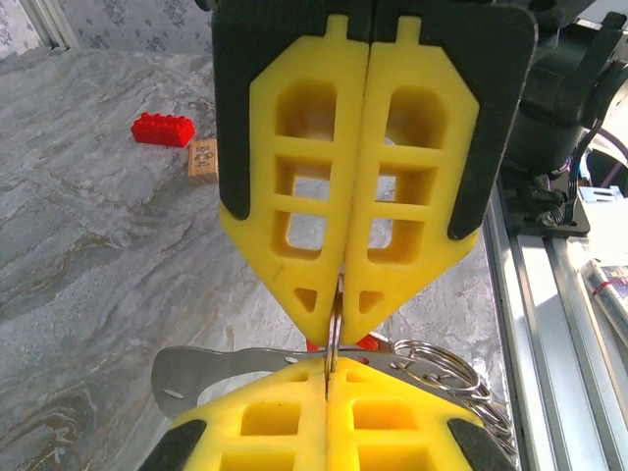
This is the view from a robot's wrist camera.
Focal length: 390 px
Input: Give the depth of point x=45, y=253 relative to the camera.
Output: About 34.5 centimetres
Input: For this image, determine the depth of point x=151, y=82.
Output: About 55.3 centimetres
Input: Does point x=37, y=232 fall at a range of less than 20 centimetres from the camera? Write 1 for yes and 0 for no.
Output: 0
